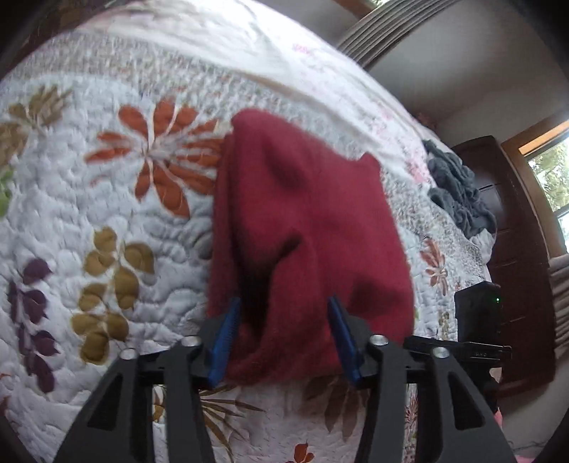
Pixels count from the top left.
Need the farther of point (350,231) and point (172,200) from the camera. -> point (350,231)
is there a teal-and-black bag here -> no
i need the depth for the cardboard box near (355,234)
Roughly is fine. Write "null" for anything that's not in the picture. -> null
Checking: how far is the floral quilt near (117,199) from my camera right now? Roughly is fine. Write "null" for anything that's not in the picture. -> 13 cm
